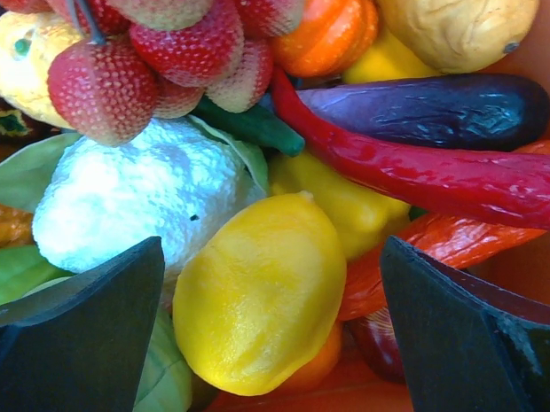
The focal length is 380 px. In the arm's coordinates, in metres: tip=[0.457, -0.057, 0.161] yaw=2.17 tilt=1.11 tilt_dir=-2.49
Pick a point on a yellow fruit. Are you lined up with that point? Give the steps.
Yellow fruit: pixel (257, 296)
Going straight down, the gripper lands at: (271, 243)
Offset right in the image ≈ -0.004 m
Offset up in the image ≈ -0.019 m
Image right, in the arm's axes = (cos(yaw), sin(yaw)) = (cos(2.17), sin(2.17)) = (-0.564, 0.826)
Image up, in the arm's axes = (-sin(yaw), cos(yaw)) = (-0.826, -0.564)
Move = offset right * image right + offset up * image up = -0.004 * (-0.564, 0.826) + (-0.019) * (-0.826, -0.564) = (0.018, 0.007) m
Target = tip + move = (0.457, -0.057) + (0.018, 0.007) = (0.475, -0.050) m
Length of the move = sqrt(0.018^2 + 0.007^2) = 0.019 m
Lined up (within 0.02 m)? 0.019 < 0.02, so yes
